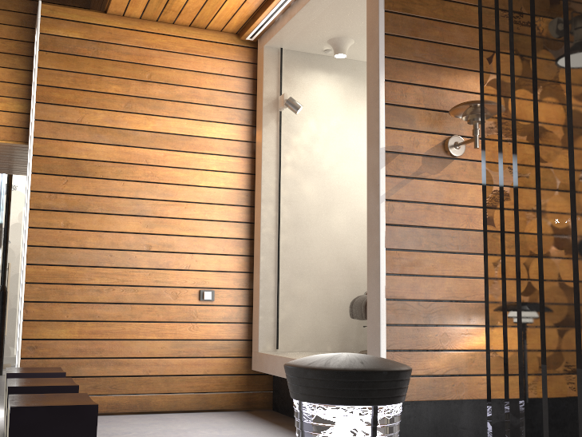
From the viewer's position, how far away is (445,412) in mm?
4044

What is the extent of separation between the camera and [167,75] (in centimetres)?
559

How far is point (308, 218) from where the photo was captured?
573 centimetres

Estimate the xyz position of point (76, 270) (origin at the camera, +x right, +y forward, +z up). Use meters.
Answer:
(-1.59, 5.15, -0.38)

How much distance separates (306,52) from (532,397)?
495cm

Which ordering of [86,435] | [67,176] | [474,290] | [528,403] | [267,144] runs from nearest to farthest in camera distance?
[528,403], [86,435], [474,290], [67,176], [267,144]

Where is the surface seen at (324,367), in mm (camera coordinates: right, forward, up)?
(66, 1406, -295)

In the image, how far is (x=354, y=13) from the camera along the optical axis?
5.14m

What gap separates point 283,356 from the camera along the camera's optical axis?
196 inches

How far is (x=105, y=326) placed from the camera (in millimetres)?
5184

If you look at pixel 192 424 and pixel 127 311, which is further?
pixel 127 311

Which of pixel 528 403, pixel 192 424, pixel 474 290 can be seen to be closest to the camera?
pixel 528 403

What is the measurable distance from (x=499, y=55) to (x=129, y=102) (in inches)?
175

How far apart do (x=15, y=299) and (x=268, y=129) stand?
484cm

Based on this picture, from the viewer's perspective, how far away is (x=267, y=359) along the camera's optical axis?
524cm

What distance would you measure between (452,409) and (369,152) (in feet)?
5.02

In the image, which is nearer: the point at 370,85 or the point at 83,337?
the point at 370,85

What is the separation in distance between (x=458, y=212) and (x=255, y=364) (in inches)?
87.7

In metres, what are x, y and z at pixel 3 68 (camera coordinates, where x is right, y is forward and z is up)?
(-2.58, 6.24, 1.35)

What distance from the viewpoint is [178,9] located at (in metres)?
5.39

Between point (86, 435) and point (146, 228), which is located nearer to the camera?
point (86, 435)

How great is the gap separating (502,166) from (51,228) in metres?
4.37

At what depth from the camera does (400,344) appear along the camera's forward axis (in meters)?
3.79
